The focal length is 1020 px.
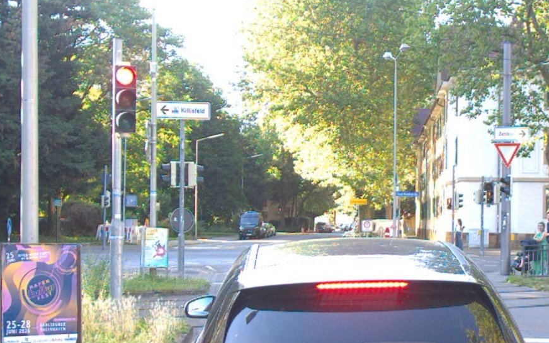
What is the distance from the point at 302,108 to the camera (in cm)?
6652

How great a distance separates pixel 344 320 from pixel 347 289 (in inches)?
7.3

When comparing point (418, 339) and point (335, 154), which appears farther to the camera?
point (335, 154)

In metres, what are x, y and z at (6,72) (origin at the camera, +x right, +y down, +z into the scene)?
(-14.65, -5.16, 57.42)

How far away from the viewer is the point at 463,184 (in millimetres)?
58211

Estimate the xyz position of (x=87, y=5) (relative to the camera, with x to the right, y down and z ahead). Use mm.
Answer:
(-11434, -9693, 64211)

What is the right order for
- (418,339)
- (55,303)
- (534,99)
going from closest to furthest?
(418,339) → (55,303) → (534,99)

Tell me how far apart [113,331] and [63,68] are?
176ft

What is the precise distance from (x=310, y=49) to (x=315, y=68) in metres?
1.46

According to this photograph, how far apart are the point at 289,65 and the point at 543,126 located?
1867 cm

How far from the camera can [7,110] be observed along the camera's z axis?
58.2 metres

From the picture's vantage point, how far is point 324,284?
4000 mm

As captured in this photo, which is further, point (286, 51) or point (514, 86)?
point (286, 51)

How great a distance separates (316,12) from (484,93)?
56.3ft

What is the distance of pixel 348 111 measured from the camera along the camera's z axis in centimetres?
6291

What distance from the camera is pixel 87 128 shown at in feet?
206

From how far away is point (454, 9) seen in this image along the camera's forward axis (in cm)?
4184

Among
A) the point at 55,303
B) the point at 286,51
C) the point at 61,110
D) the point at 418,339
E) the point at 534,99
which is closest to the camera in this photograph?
the point at 418,339

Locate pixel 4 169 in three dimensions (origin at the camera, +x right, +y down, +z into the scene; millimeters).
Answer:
(-14836, -69, 57588)

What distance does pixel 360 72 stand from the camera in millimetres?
63157

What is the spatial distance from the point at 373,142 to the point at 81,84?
17.8 m

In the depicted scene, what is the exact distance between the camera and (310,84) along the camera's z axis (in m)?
65.2

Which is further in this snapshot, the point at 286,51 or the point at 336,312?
the point at 286,51
